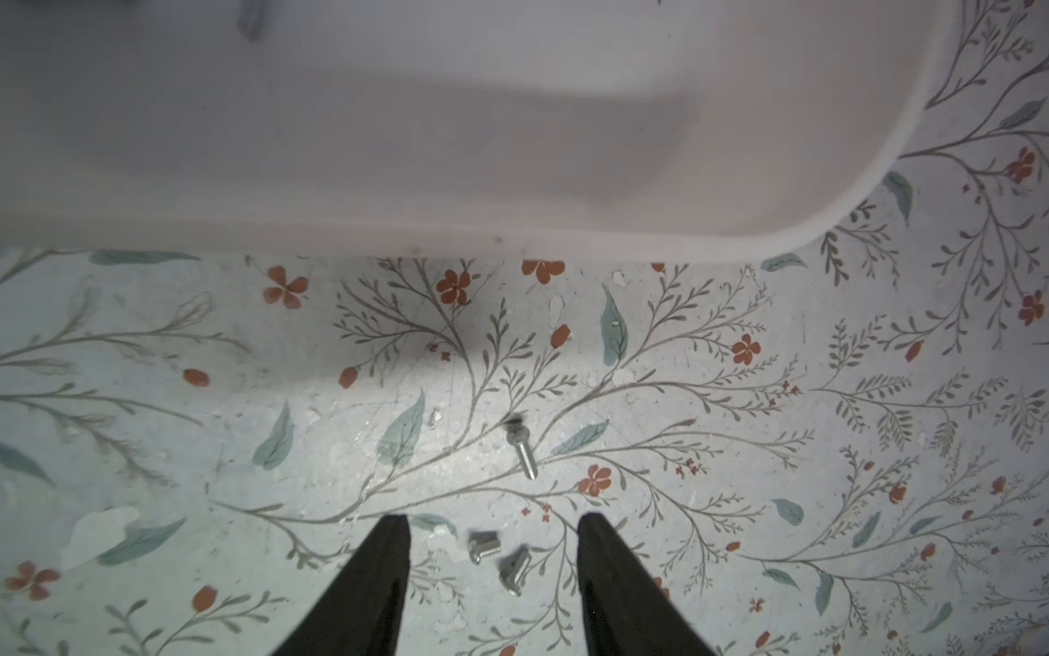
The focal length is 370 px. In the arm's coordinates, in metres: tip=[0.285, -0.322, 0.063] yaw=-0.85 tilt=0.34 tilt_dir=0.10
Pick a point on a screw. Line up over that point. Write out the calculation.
Screw: at (511, 577)
Spot straight below the gripper: (473, 434)
Offset right in the picture ≈ 0.015 m
Offset up in the picture ≈ -0.063 m
Picture right, in the arm's axes = (cos(yaw), sin(yaw)) = (cos(-0.85), sin(-0.85)) = (0.660, -0.751)
Picture up, in the arm's axes = (-sin(yaw), cos(yaw)) = (0.751, 0.660)
Move = offset right · picture right + offset up · picture up = 0.015 · (0.660, -0.751) + (-0.063) · (0.751, 0.660) = (-0.037, -0.053) m
Target = tip + move = (0.285, -0.322) + (-0.037, -0.053) = (0.248, -0.375) m
Length of the move = √((-0.037)² + (-0.053)²) = 0.065 m
Lined up before moving (within 0.02 m)? 0.065 ≥ 0.02, so no
